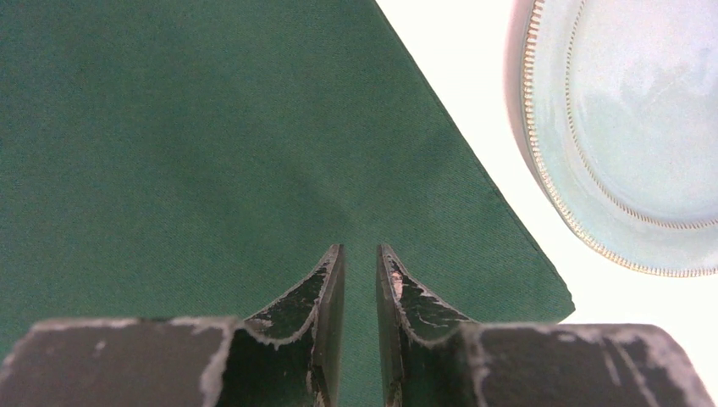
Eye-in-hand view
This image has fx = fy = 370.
Q: If the camera wanted to lean toward the plate located at (x=619, y=67), which way would it lean, left or right?
A: right
Q: With columns numbered from the left edge, is the column shift that would bring the plate located at (x=619, y=67) to the centre positive or negative?
A: negative
Q: For someone behind the camera facing the same way, is the cloth located at (x=233, y=137) on their left-hand side?
A: yes
